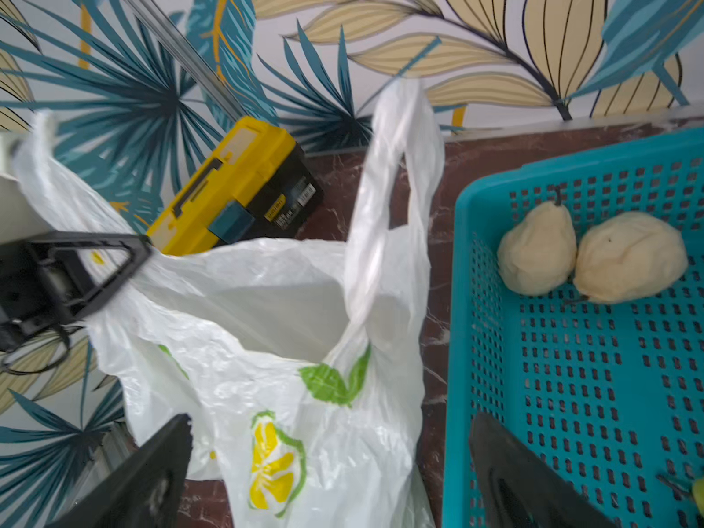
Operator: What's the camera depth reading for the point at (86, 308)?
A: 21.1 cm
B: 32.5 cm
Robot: A
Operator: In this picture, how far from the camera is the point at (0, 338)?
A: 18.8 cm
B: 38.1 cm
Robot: A
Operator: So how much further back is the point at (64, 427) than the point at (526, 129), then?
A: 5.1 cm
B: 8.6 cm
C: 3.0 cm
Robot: B
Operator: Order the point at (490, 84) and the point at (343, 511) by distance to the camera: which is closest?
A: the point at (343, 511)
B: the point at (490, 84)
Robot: A
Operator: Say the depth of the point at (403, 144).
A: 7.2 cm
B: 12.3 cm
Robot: B
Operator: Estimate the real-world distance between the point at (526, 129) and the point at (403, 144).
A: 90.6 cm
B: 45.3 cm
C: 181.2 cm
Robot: B
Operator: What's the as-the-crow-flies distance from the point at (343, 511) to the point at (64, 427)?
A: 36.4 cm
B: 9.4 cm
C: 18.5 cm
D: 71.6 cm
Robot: D
